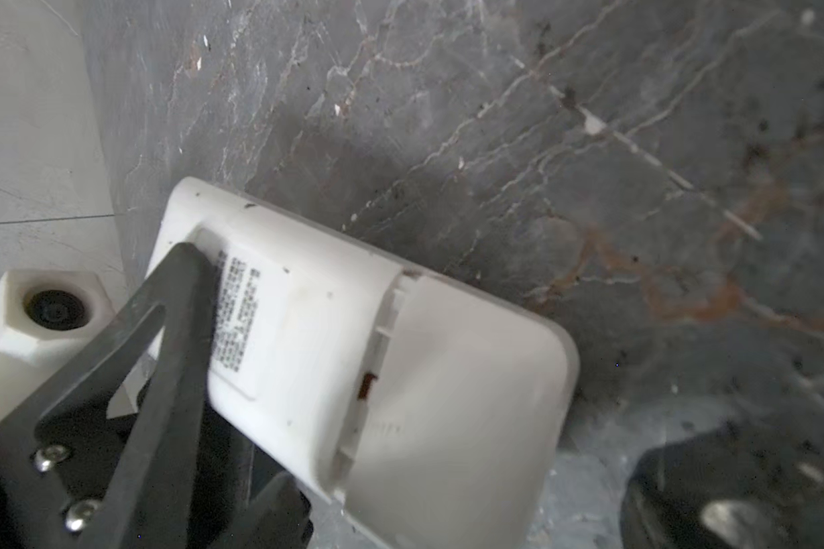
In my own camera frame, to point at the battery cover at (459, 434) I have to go up.
